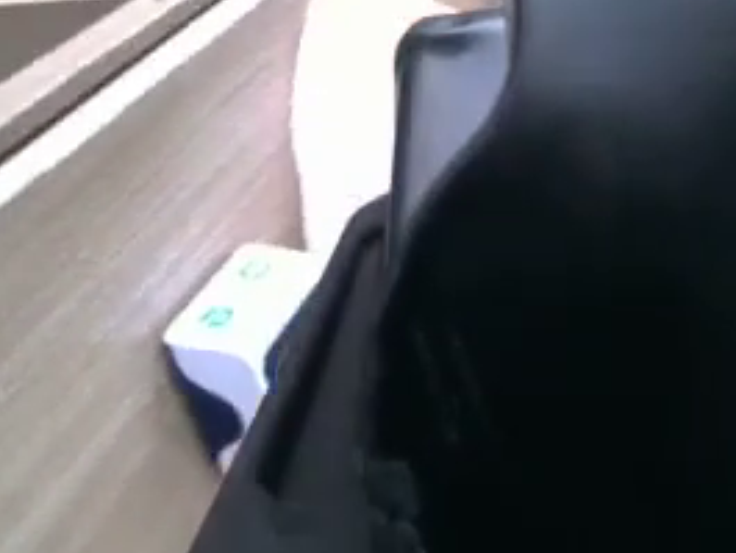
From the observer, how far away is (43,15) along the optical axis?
0.787 m

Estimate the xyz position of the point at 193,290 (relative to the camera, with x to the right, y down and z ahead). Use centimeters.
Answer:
(-9.6, 0.8, 52.3)

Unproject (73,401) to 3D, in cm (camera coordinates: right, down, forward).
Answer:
(-13.5, 5.8, 44.2)

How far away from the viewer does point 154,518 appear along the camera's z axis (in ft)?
1.650

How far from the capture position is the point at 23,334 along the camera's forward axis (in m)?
0.413

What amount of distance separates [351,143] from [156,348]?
17.9 centimetres

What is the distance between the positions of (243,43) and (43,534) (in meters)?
0.295

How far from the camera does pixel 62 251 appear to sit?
1.415 feet

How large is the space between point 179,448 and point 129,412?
2.02 inches

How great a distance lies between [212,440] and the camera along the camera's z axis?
525 millimetres

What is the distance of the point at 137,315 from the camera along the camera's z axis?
482mm

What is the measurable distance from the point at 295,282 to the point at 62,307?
13.3 centimetres

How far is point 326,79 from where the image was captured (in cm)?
59.4

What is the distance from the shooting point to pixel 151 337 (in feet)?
1.616

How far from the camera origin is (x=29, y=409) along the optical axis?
417mm

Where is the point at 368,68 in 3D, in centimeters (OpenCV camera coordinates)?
(0.2, -13.3, 58.2)
